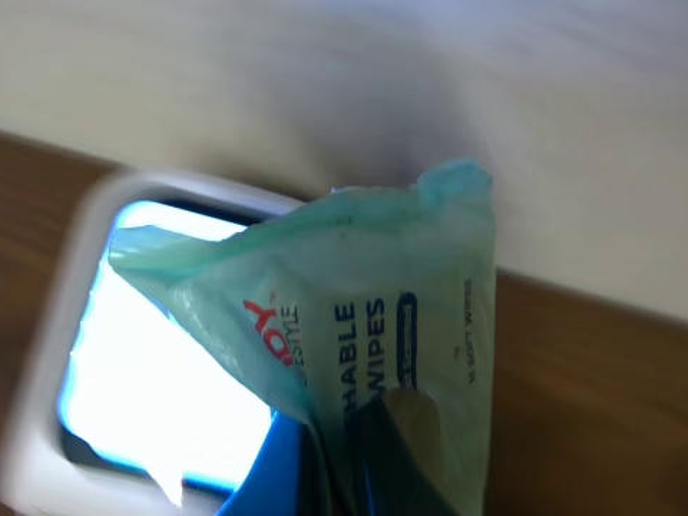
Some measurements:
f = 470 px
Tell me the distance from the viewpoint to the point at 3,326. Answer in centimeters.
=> approx. 19.3 centimeters
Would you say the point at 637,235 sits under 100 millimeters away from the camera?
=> nope
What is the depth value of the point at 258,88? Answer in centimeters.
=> approx. 17.0 centimeters
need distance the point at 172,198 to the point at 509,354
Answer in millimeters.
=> approx. 186 millimeters
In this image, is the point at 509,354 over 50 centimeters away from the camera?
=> nope
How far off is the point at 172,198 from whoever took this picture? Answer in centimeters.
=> approx. 14.1 centimeters
